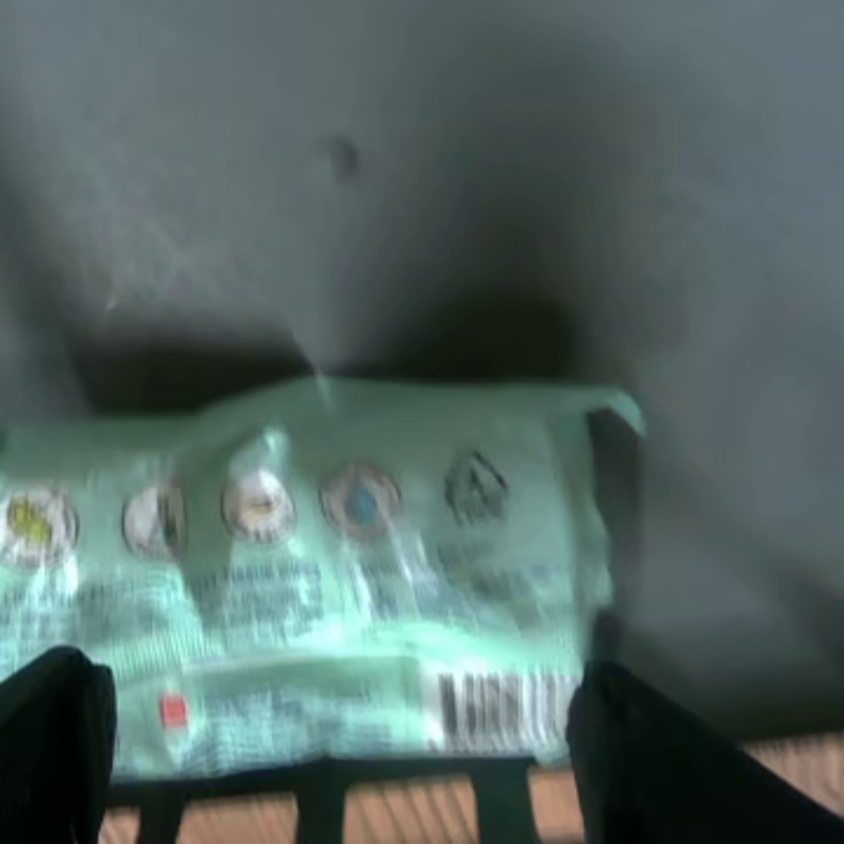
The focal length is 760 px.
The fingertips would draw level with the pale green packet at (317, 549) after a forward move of 27 millimetres.
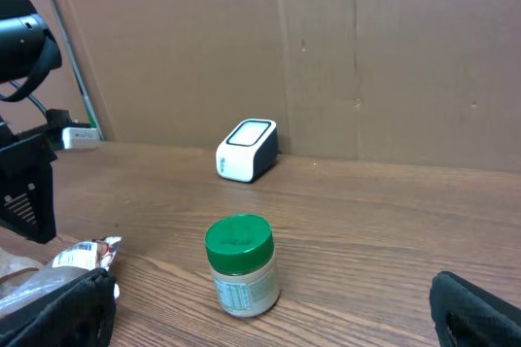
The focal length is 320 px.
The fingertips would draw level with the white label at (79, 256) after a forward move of 201 millimetres.
